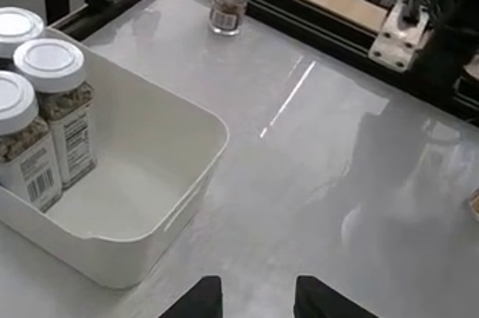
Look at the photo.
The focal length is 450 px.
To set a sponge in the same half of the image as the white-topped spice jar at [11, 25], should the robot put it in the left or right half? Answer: left
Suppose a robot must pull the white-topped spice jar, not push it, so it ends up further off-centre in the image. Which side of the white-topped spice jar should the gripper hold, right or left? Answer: left
